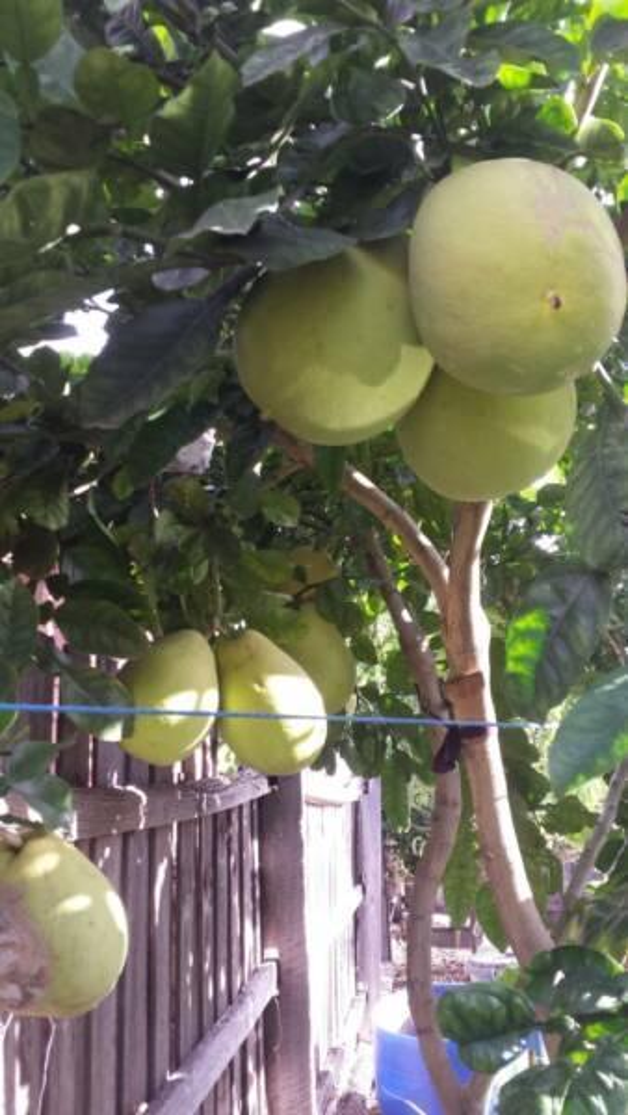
[request] Not the length, the width: how wide is the large green pomelo @ (333, 346)? In metres, please.
[reply] Roughly 0.16 m.
[request] How far would I have to move to get from the large green pomelo @ (333, 346) to the tree branch @ (433, 842) in a straight line? In metres, please.
[reply] Roughly 0.83 m.
[request] From where the camera stands, is the twig @ (381, 515) or the large green pomelo @ (333, 346) closer?
[reply] The large green pomelo.
[request] Which one is closer to the lens, the tree branch @ (433, 842) or the vertical wooden slat @ (160, 946), in this image?
[reply] The tree branch.
